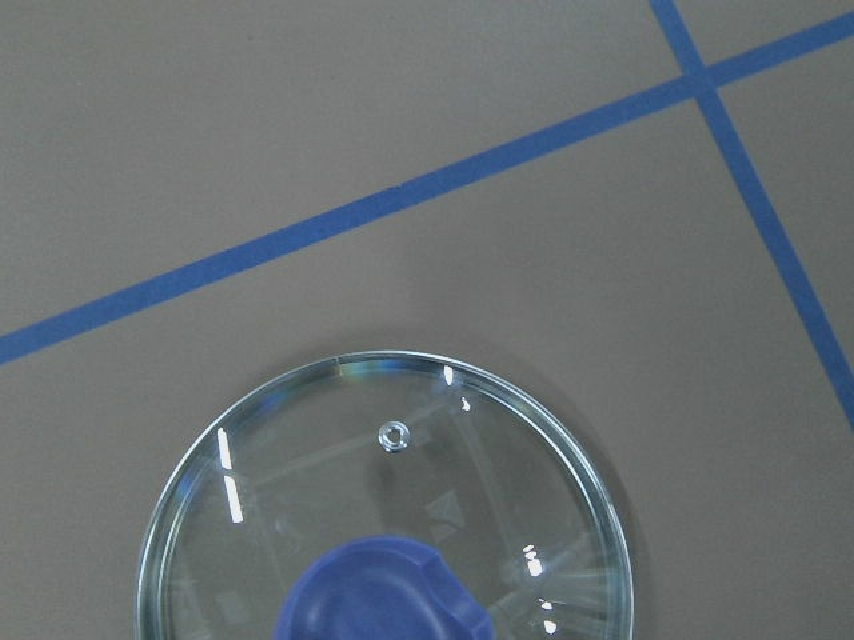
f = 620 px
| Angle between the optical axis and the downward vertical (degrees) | 7° |
